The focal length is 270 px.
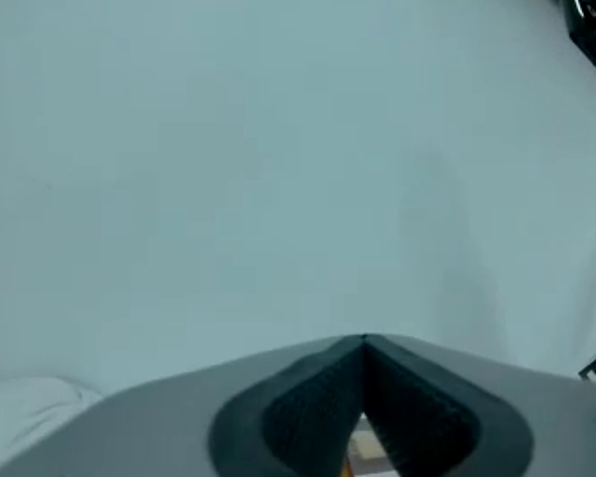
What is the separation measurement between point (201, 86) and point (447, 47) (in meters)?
0.664

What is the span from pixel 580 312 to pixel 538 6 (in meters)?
1.423

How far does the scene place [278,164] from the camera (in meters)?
0.505

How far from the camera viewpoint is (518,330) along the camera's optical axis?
2.039ft

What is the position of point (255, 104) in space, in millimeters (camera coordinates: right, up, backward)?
(-91, 261, -493)

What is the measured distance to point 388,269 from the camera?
1.792 ft

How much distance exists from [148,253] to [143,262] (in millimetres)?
19

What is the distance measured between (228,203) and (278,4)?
1.555ft

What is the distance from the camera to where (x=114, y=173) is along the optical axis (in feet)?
1.494

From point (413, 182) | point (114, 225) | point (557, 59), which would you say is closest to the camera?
point (114, 225)

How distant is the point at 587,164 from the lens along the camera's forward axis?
27.29 inches

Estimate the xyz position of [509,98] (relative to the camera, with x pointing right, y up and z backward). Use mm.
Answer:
(659, 437, -609)

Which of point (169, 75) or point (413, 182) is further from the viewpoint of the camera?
point (413, 182)

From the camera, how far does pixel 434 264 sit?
0.566 metres

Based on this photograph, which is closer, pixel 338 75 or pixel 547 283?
pixel 338 75

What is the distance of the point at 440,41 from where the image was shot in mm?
563

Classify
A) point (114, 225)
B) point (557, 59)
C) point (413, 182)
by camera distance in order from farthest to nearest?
point (557, 59)
point (413, 182)
point (114, 225)

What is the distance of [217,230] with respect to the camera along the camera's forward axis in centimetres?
49.0

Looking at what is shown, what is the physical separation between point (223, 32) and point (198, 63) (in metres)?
0.090

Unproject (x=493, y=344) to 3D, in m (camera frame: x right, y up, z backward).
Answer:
(0.522, -0.313, -0.603)

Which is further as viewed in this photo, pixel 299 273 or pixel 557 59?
pixel 557 59

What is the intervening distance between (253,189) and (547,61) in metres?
1.253

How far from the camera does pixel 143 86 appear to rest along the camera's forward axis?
0.455 metres
